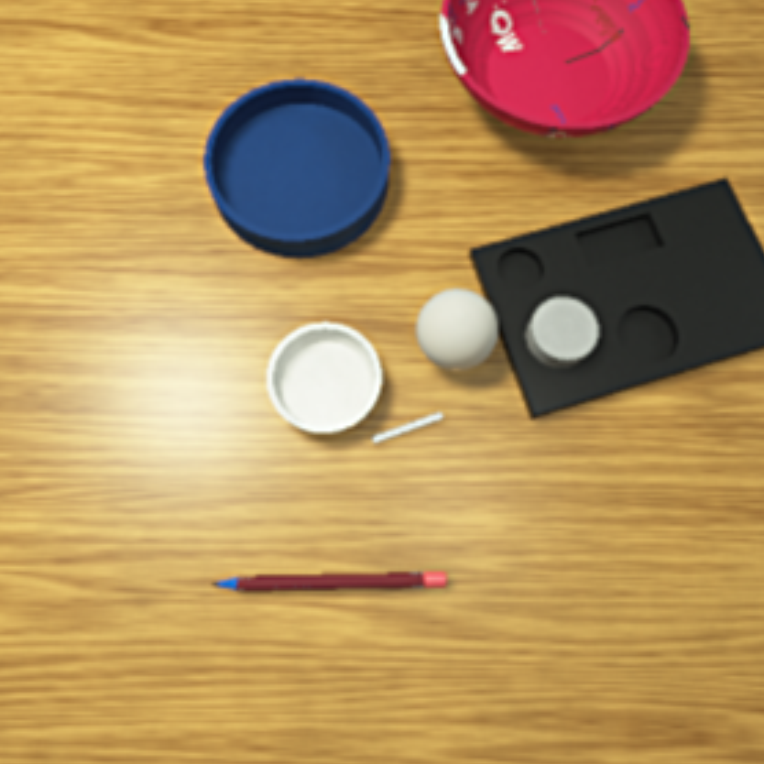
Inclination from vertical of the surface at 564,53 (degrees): 90
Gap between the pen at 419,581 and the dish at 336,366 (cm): 6.5
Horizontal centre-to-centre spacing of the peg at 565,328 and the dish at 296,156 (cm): 16.6
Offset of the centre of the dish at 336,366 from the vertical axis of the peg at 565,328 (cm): 12.0
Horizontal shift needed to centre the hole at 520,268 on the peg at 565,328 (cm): 4.2
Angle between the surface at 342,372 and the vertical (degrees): 90
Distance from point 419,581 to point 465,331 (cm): 11.7
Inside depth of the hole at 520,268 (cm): 0.7
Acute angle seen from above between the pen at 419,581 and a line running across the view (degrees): 1
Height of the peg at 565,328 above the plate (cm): 1.3
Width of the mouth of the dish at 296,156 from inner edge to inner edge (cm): 9.1
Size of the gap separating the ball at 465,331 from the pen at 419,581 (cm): 9.5
